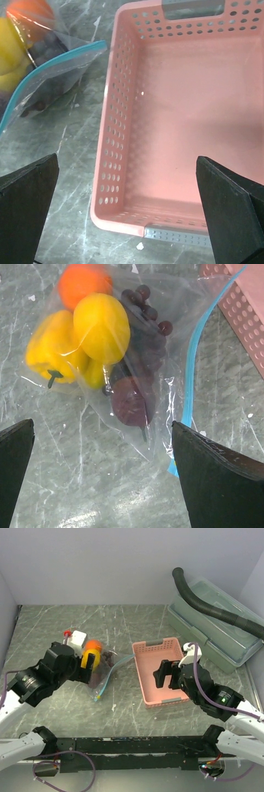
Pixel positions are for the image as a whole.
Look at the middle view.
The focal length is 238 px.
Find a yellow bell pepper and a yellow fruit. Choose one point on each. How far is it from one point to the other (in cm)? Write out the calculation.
Yellow bell pepper: at (52, 349), depth ≈ 27.4 cm
Yellow fruit: at (101, 327), depth ≈ 26.2 cm
Gap across the image ≈ 6.2 cm
Depth gap = 27.4 − 26.2 = 1.2 cm
Total distance = √(gap across the image² + depth gap²) = √(6.2² + 1.2²) = 6.3 cm
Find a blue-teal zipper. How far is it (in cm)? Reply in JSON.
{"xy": [191, 374], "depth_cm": 26.1}
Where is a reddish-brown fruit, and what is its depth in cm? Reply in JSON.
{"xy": [129, 401], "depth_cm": 28.6}
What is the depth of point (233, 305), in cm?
32.9
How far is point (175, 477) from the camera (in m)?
0.361
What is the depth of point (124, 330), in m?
0.278
